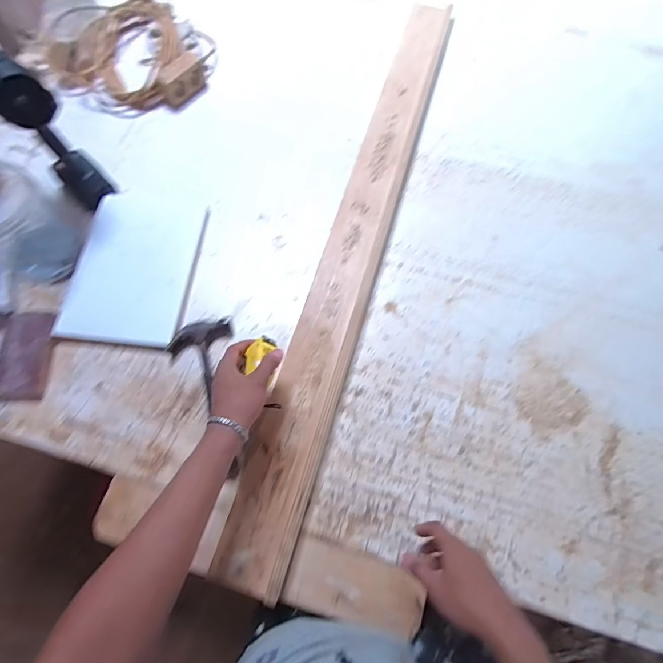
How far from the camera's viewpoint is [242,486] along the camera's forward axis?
0.581 metres

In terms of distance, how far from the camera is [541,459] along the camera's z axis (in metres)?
0.608

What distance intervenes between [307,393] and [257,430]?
0.099 metres

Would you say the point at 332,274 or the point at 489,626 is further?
the point at 332,274

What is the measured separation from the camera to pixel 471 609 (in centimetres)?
39.5

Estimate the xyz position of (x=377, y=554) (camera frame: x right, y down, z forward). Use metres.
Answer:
(0.068, 0.330, 0.563)

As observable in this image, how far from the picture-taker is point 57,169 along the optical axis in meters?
0.780

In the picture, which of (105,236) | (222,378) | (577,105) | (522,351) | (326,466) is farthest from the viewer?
(577,105)

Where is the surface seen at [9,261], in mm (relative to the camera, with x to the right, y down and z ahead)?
(-604, -130, 743)

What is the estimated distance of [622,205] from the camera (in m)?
0.791

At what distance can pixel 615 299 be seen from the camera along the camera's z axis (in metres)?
0.702

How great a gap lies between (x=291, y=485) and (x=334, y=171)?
2.036 ft

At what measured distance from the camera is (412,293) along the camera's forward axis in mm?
728

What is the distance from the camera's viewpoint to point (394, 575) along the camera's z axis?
550 millimetres

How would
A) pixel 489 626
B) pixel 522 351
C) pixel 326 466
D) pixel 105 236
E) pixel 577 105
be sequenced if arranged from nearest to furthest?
pixel 489 626
pixel 326 466
pixel 522 351
pixel 105 236
pixel 577 105

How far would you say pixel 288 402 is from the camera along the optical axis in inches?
24.92

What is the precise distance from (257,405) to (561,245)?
651mm

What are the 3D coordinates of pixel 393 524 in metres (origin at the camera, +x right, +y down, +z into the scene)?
(0.094, 0.292, 0.577)

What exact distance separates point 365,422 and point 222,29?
4.124 ft

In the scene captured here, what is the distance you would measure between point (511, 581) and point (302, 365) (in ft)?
1.457

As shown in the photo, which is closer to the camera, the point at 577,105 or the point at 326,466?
the point at 326,466

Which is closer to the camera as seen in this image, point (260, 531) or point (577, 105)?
point (260, 531)

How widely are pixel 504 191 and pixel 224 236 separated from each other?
584mm
